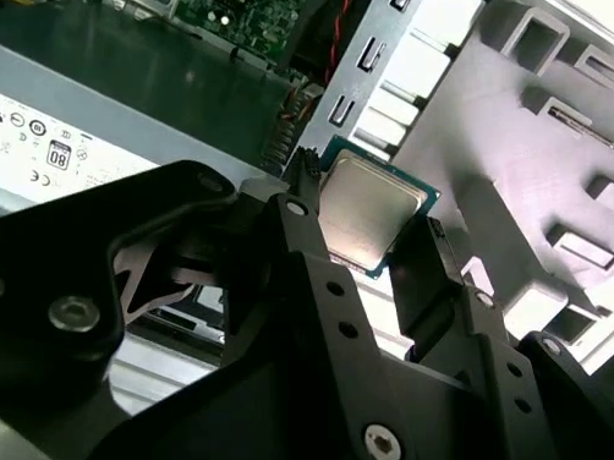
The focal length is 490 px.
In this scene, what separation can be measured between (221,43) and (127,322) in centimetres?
26.6

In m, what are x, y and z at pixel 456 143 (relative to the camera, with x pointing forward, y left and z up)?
(0.349, -0.109, 0.063)

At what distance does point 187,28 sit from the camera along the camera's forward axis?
1.050ft

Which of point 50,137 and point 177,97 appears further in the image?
point 177,97

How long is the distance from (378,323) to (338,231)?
0.309 meters

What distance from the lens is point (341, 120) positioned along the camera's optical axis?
0.583 feet

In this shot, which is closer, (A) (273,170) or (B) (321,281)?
(B) (321,281)

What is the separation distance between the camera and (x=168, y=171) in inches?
4.16

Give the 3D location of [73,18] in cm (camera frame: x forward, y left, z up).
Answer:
(24.8, 11.7, 10.6)

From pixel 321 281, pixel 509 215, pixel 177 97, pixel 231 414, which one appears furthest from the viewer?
pixel 509 215

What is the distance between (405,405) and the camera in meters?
0.078

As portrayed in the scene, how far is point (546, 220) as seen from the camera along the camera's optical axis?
373 mm

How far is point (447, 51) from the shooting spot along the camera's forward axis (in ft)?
1.067

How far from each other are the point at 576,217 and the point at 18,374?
1.303ft

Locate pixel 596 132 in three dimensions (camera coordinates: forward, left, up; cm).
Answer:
(32.7, -20.1, 6.8)

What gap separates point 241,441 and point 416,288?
0.083m

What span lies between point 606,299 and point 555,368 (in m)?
0.376

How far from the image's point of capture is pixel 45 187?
0.712 feet

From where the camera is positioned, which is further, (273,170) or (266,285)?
(273,170)

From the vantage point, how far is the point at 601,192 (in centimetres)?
34.6

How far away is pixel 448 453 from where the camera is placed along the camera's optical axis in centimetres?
7.3

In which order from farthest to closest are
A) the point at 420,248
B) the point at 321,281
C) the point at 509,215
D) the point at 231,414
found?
the point at 509,215
the point at 420,248
the point at 321,281
the point at 231,414

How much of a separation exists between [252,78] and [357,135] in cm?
9.1
